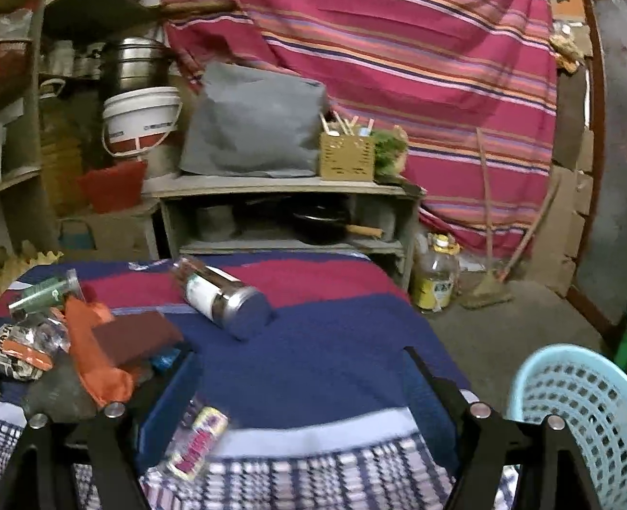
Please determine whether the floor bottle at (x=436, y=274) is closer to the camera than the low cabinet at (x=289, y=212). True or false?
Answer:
false
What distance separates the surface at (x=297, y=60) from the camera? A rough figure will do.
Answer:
The surface at (x=297, y=60) sits about 96cm away.
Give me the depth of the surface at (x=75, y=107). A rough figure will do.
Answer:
The camera is 71cm from the surface at (x=75, y=107).
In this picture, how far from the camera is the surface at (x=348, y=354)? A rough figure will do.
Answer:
I'd estimate 29cm.
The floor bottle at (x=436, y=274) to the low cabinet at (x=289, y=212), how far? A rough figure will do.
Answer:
Roughly 63cm in a straight line.
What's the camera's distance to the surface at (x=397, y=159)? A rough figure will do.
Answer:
About 97cm from the camera.
